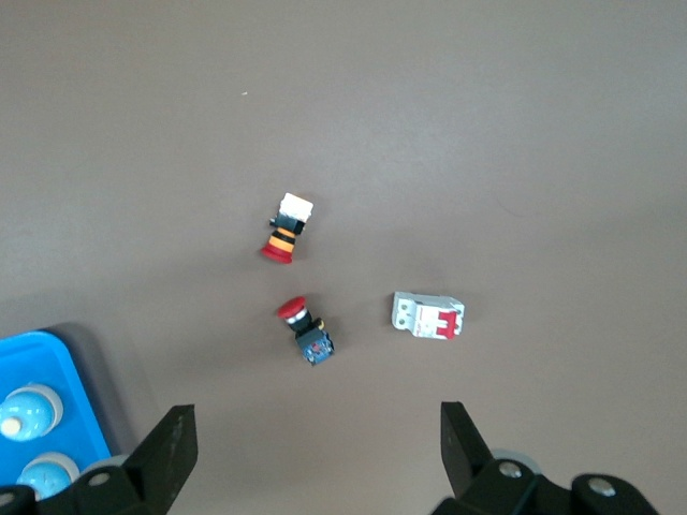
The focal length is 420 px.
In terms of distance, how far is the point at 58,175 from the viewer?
0.47m

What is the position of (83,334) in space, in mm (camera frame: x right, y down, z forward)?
(-321, 92, 503)

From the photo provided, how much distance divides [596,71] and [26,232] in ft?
2.29

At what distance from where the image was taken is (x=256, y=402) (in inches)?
20.74

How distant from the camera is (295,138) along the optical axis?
48.2 centimetres

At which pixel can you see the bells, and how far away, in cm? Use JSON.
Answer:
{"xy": [25, 411], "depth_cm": 46.6}

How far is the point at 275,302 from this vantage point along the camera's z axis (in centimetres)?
50.9

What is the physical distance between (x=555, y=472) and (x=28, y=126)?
78.9 centimetres

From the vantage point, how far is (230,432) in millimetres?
531

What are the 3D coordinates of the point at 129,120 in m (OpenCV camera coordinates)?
(-0.247, -0.158, 0.469)

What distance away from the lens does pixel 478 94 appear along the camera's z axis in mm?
484

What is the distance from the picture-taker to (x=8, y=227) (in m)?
0.48

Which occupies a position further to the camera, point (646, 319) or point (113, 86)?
point (646, 319)

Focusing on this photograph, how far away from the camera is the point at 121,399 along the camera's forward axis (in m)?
0.52

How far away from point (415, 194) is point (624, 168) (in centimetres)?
25.9

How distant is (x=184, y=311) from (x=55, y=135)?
0.25 m

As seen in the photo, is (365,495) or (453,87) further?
(365,495)
